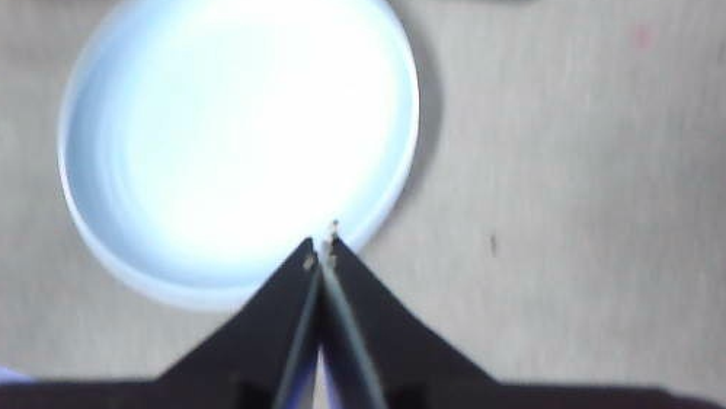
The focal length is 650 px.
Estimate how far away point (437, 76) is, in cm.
34.7
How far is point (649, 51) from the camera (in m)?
0.327
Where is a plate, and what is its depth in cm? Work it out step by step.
Position in the image: (240, 108)
Opposite edges: (66, 198), (407, 42)
Size in pixels = sqrt((407 - 66)^2 + (198 - 42)^2) = 375 px
True size ≈ 20.2 cm
Depth = focal length * true size / size in pixels = 650 * 20.2 / 375 = 35.0 cm
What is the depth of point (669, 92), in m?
0.318
